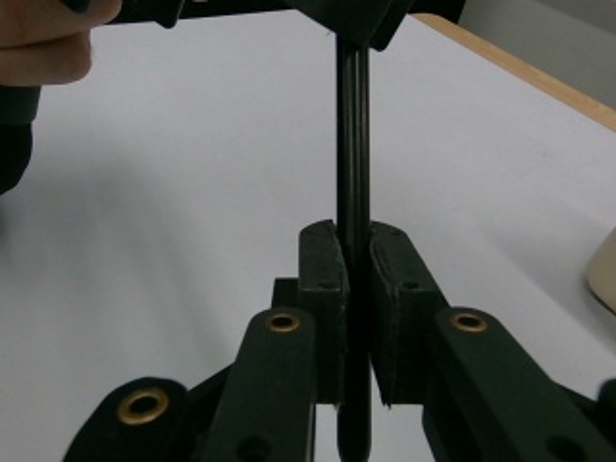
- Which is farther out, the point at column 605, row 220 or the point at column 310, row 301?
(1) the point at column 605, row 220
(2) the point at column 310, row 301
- 1
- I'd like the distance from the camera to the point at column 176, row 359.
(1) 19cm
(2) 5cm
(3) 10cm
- 1
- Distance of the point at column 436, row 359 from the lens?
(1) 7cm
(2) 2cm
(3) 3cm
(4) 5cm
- 1
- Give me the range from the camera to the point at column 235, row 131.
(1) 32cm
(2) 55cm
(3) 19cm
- 1
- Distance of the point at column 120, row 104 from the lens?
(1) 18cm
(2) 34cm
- 2
